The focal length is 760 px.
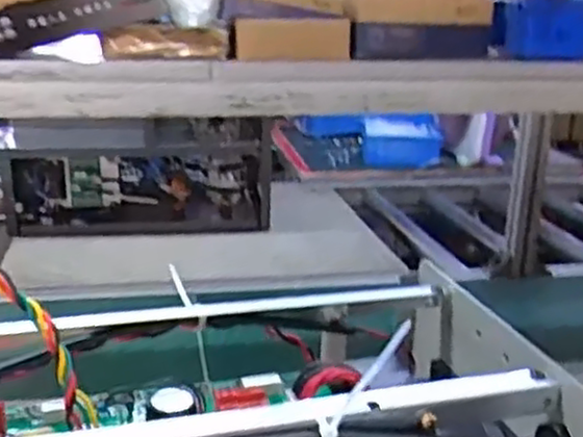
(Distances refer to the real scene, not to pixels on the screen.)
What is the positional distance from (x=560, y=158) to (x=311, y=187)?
0.800 meters

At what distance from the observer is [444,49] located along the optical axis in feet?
3.052

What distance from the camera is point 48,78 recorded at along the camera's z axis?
2.696 feet

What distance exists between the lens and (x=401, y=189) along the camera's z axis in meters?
2.030

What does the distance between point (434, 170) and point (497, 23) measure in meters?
1.137

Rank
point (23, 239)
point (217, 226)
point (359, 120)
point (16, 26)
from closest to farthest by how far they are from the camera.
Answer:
point (16, 26)
point (23, 239)
point (217, 226)
point (359, 120)

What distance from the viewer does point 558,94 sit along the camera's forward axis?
99.1 cm

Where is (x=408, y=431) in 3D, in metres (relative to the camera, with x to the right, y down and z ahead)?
(0.053, 0.097, 0.347)

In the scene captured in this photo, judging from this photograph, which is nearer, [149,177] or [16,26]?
[16,26]

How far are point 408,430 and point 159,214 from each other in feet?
4.286

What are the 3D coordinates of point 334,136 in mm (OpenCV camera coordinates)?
(131, -248, 2310)

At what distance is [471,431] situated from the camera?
425 millimetres

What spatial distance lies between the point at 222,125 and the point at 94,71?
2.457ft

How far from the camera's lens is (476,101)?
1.008 meters

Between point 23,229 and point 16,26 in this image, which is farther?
point 23,229

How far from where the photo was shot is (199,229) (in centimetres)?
164.3

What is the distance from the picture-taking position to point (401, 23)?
0.895 metres

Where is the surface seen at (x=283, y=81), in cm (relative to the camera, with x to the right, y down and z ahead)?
(-0.9, -15.0, 83.6)

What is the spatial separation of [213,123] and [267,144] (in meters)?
0.123

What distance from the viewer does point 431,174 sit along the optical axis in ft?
6.830

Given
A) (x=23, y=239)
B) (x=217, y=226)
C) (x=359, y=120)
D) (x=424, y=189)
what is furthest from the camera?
(x=359, y=120)

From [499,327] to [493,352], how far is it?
1.7 centimetres

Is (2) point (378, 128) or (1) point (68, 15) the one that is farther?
(2) point (378, 128)
